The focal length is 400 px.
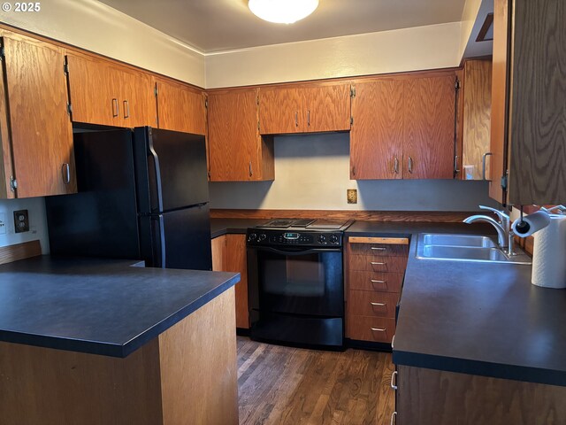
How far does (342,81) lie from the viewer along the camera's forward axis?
119 inches

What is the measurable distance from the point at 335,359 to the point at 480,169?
1605 millimetres

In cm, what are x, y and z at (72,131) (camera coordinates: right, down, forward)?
(-110, -42, 207)

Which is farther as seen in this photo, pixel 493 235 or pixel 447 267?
pixel 493 235

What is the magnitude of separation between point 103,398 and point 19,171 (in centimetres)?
112

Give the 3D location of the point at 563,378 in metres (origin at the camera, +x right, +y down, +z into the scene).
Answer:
(0.63, 0.37, 0.89)

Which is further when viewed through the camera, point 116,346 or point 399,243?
point 399,243

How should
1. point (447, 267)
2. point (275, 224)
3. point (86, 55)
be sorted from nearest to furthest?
point (447, 267) → point (86, 55) → point (275, 224)

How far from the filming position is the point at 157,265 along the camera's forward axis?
2100mm

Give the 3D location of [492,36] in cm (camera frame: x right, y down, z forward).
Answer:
(114, -96, 217)

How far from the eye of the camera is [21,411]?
146 centimetres

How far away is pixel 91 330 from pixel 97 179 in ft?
3.69

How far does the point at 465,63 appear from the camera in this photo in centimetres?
262

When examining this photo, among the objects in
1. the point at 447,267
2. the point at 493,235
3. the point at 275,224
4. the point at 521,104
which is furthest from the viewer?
the point at 275,224

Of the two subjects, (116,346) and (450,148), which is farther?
(450,148)

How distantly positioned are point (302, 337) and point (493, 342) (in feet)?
6.61

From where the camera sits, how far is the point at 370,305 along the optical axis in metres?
2.84

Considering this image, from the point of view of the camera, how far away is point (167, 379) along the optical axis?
4.28 feet

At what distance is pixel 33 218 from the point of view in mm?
2174

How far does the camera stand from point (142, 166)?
2.04 m

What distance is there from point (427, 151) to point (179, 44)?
2.02 metres

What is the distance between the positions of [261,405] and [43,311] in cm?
135

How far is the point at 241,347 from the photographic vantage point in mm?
2980
